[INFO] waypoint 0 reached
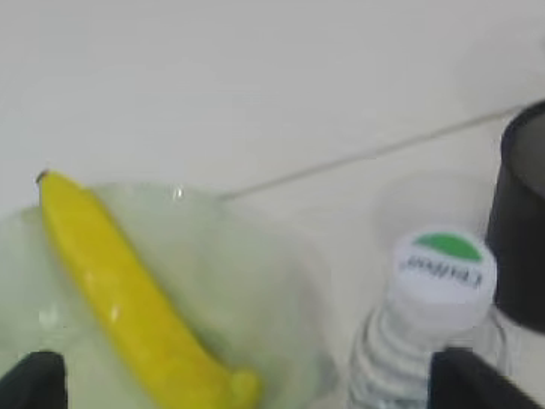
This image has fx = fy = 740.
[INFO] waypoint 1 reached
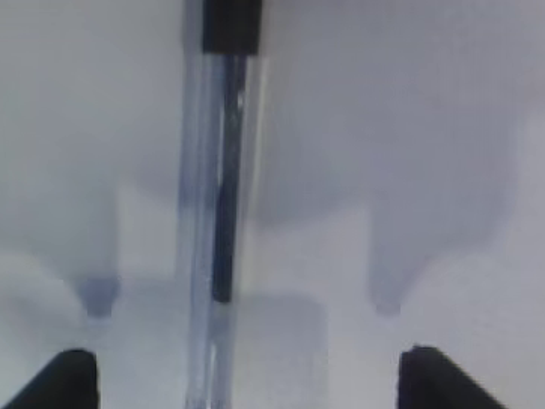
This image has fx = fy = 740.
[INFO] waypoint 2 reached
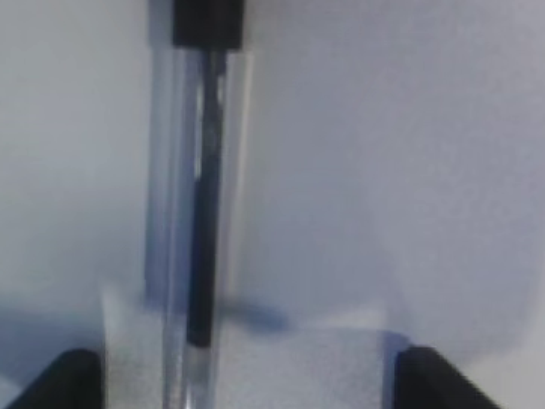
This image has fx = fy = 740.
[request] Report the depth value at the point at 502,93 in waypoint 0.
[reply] about 0.529 m
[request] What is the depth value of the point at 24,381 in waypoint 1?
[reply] about 0.144 m
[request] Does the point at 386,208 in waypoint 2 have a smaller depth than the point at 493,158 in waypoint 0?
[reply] yes
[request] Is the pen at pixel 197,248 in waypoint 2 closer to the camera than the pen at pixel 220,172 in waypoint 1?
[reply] yes
